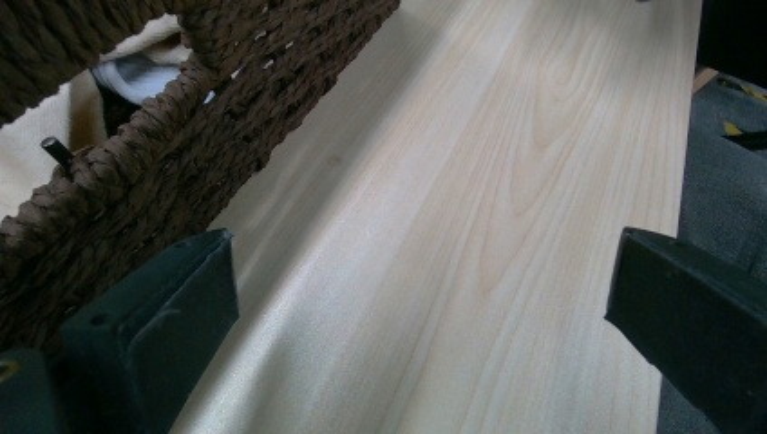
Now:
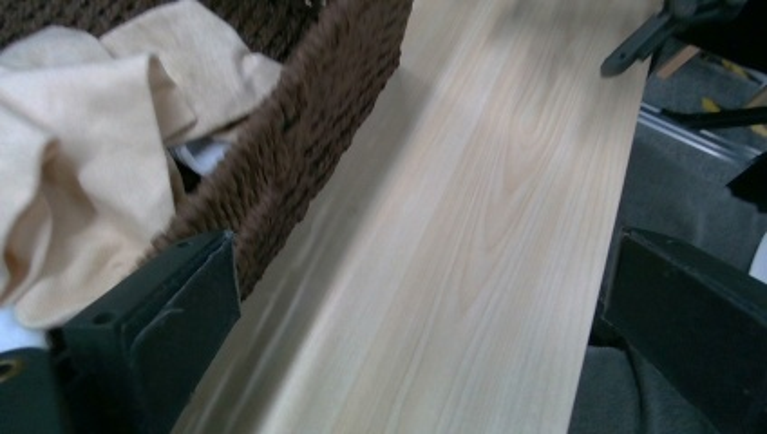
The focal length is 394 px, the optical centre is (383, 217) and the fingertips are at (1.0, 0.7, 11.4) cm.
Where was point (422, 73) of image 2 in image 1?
[428, 17]
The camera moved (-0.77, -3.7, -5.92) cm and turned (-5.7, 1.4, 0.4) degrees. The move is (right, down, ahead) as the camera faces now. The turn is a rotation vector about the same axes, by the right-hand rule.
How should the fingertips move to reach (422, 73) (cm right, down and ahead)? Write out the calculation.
Same point in image 1: (428, 17)
Lens distortion: small
Without the rotation = (428, 17) rotated by (5.7, -1.4, -0.4) degrees = (419, -35)
Parallax in y = -35 - 73 = -108 px
Pixels from centre = -35 - 217 = -252 px
Depth = (focal length * move down - pixels from centre * move ahead) / parallax = (394 * (-3.7) - (-252) * (-5.92)) / (-108) = (-1457.8 - 1491.84) / (-108) = -2949.64 / (-108) = 27.3 cm
Right of the camera = (x - centre x) * depth / focal length = (422 - 383) * 27.3 / 394 = 2.7 cm
Down from the camera = (y - centre y) * depth / focal length = (73 - 217) * 27.3 / 394 = -10.0 cm
From the fingertips = (right, down, depth) - fingertips = (2.7, -10.0, 27.3) - (1.0, 0.7, 11.4) = (1.7, -10.7, 15.9) cm
Between the fingers? no
